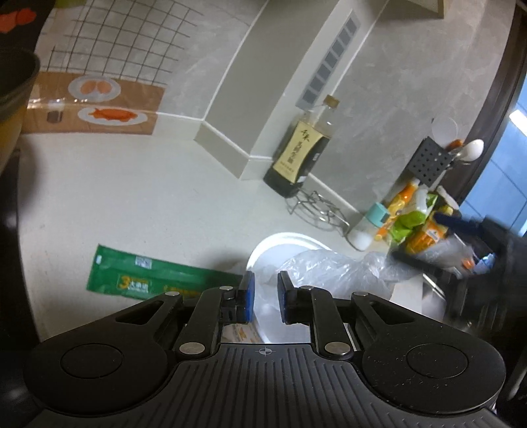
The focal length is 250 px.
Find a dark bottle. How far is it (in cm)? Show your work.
Position in the image: (288, 173)
Edges: (291, 136), (320, 154)
Apparent span = √((320 - 291)² + (154 - 136)²) = 34 px
Physical span ≈ 7.6 cm
Depth = focal length × physical span / apparent span = 250 × 7.6 / 34 = 55.9 cm
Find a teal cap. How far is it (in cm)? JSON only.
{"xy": [377, 214], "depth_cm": 51.3}
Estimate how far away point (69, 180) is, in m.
0.266
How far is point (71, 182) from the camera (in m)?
0.266
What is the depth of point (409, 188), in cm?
61.6
